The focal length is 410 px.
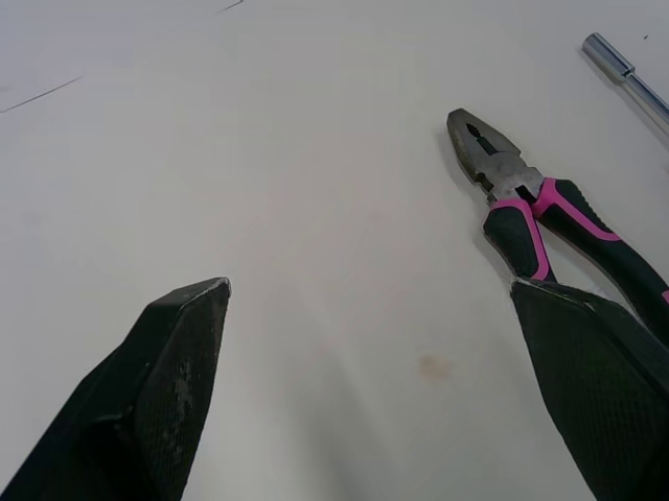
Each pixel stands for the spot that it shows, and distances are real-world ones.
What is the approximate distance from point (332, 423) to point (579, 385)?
0.123 meters

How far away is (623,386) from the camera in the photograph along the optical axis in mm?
63

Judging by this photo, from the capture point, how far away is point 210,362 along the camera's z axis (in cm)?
8.6

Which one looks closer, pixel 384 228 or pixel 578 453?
pixel 578 453

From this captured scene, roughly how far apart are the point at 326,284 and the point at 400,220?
5.0 cm

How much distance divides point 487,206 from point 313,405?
0.419ft

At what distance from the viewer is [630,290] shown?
176 millimetres

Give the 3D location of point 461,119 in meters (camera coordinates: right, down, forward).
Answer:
(0.064, -0.068, 0.212)

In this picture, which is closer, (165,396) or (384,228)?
(165,396)

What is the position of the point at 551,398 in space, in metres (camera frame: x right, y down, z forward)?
(0.044, 0.030, 0.084)

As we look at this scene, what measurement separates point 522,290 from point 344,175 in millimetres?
139

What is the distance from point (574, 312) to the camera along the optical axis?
0.248ft

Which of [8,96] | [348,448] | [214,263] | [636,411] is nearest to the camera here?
[636,411]

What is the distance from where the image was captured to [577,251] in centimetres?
19.2

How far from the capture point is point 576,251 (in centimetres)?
19.3

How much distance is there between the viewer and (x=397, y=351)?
186 millimetres

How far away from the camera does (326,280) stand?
200mm

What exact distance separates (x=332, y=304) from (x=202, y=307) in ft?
0.384

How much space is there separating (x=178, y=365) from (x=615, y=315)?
0.075 m

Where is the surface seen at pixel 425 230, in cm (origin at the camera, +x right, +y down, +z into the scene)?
(4.4, -1.1, 20.6)

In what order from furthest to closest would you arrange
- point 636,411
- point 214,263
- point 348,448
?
point 214,263 → point 348,448 → point 636,411

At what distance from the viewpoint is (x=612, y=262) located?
18.0cm

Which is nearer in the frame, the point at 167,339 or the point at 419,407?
the point at 167,339
